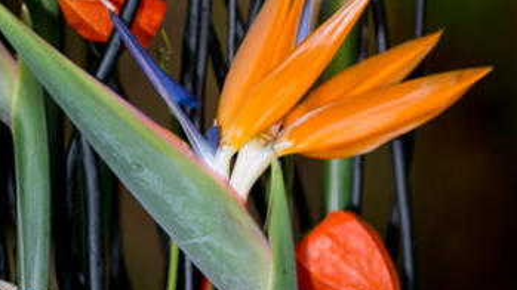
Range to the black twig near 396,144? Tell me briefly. It's roughly 808 mm from the lens.
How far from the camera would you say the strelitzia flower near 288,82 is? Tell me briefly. Depth: 725 mm.
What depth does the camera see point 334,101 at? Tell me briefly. I'd estimate 744 mm.
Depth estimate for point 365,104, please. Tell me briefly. About 734 mm.
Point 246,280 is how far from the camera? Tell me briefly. Point 246,280 sits about 739 mm away.
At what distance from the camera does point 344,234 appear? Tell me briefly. About 780 mm from the camera.
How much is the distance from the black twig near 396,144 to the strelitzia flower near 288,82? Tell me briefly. It's about 104 mm.
